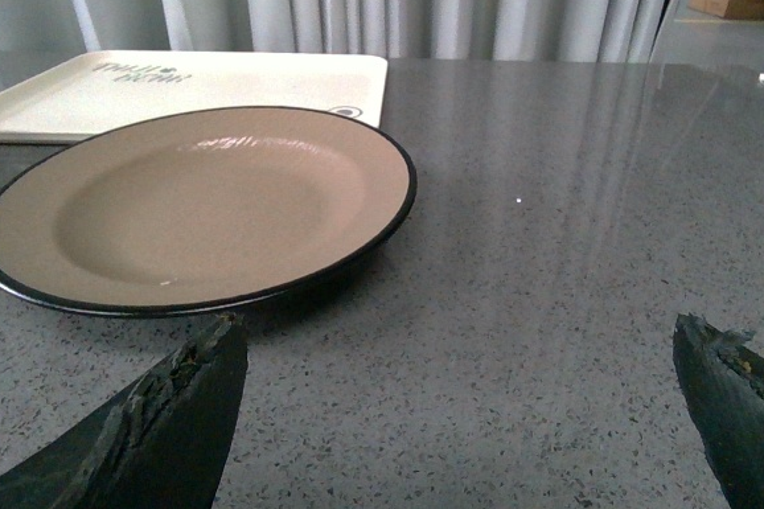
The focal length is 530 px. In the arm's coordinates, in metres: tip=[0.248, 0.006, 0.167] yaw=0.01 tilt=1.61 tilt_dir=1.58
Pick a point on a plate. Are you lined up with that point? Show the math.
Plate: at (193, 206)
Going straight down, the gripper lands: below the image
Offset right in the image ≈ -0.143 m
Offset up in the image ≈ 0.214 m
Image right, in the arm's axes = (cos(yaw), sin(yaw)) = (cos(0.01), sin(0.01)) = (1.000, 0.010)
Image up, in the arm's axes = (-sin(yaw), cos(yaw)) = (-0.010, 1.000)
Move = offset right × image right + offset up × image up = -0.143 × (1.000, 0.010) + 0.214 × (-0.010, 1.000) = (-0.145, 0.213) m
Target = tip + move = (0.248, 0.006) + (-0.145, 0.213) = (0.103, 0.219) m
Distance to move = √((-0.145)² + 0.213²) = 0.258 m
Lined up (within 0.02 m)? 0.258 ≥ 0.02, so no
